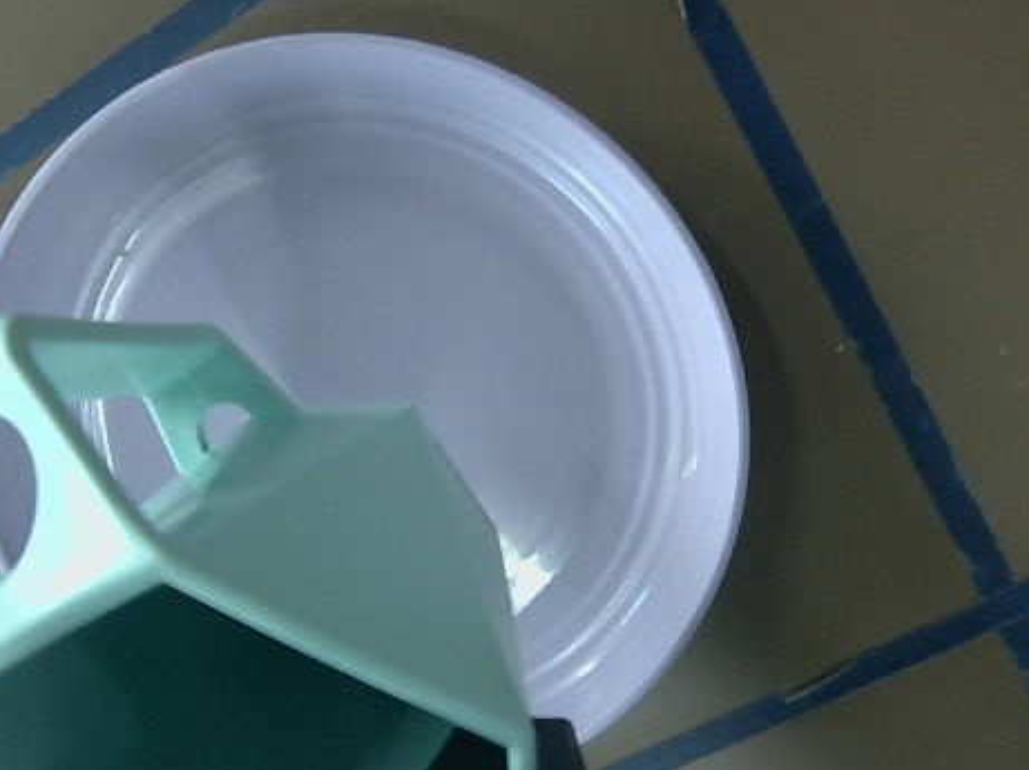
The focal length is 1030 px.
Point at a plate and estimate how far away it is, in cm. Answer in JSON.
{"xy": [637, 364], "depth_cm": 25.6}
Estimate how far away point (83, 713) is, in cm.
17.5
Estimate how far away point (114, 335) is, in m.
0.205
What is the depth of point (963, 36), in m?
0.237
